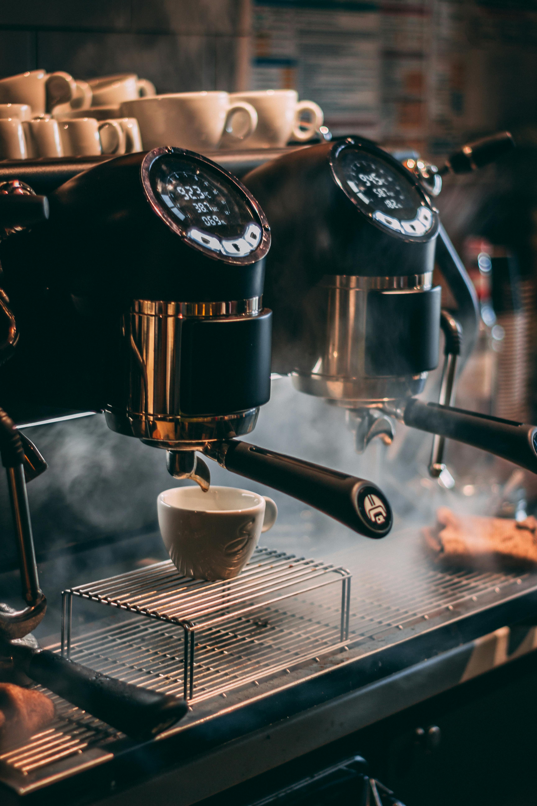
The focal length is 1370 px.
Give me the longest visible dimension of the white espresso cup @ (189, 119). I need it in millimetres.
I make the white espresso cup @ (189, 119) about 111mm.
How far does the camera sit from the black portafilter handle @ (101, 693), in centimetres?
Its depth is about 88cm.
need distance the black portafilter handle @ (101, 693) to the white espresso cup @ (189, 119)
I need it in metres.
Best guess: 0.50m.
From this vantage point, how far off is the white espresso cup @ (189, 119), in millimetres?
Looks like 1135mm.
